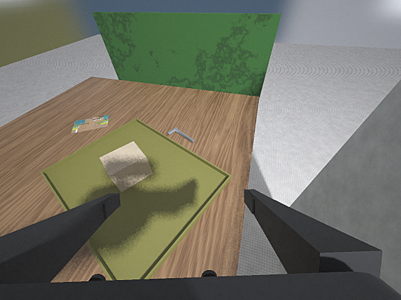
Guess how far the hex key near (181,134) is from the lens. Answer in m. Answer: Estimated at 0.381 metres.
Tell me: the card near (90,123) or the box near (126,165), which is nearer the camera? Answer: The closer one is the box.
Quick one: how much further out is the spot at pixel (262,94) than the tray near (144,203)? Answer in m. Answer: Just about 1.842 metres.
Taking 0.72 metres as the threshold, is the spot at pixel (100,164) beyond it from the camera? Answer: no
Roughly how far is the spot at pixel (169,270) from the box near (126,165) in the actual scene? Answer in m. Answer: It's about 0.160 metres.
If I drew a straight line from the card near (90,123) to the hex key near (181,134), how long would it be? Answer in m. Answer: It comes to 0.251 metres.
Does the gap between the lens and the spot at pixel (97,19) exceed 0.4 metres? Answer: yes
